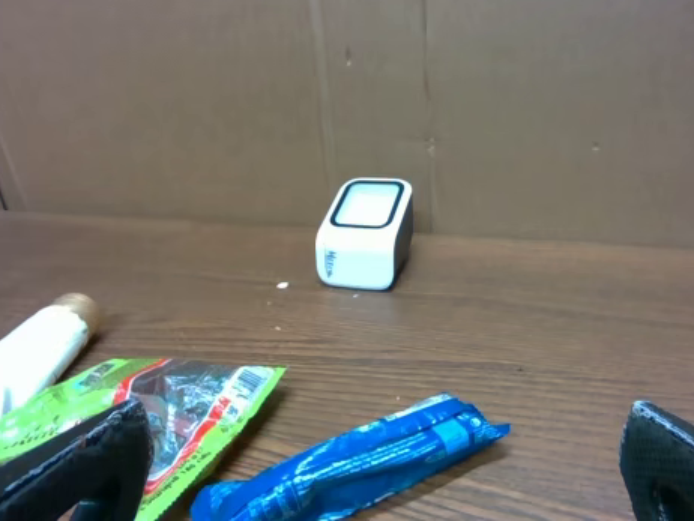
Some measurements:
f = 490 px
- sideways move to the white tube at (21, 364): left by 29 centimetres
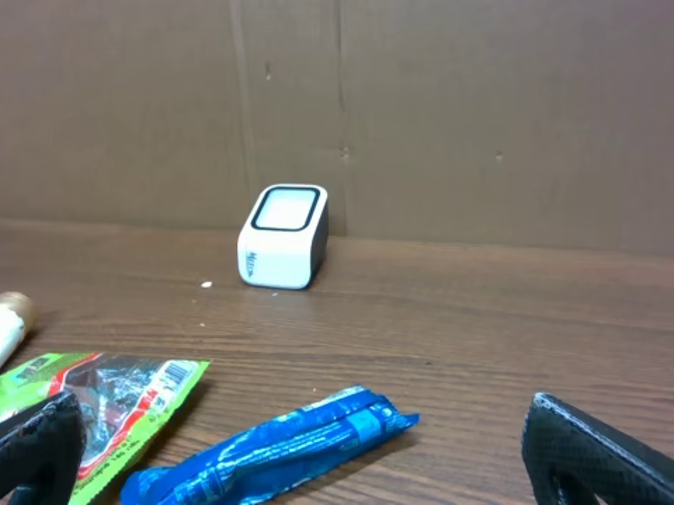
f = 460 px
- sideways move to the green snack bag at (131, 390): left by 13 centimetres
